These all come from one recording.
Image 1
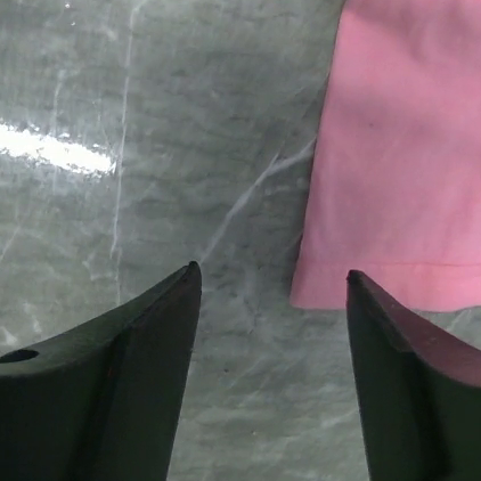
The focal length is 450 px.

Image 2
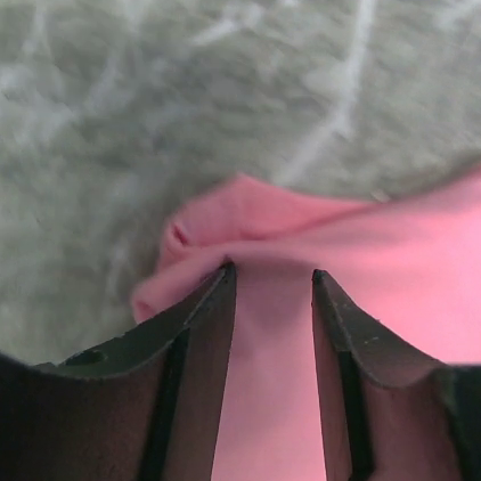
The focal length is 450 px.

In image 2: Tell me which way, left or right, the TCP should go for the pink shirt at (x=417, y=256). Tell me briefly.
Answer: Right for the pink shirt at (x=417, y=256).
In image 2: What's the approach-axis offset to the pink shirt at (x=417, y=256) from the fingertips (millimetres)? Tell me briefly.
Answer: Approximately 29 mm.
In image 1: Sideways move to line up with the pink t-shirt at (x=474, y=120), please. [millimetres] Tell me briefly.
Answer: 85 mm right or so.
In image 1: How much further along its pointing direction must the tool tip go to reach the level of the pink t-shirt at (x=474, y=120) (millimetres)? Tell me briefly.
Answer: Roughly 78 mm.
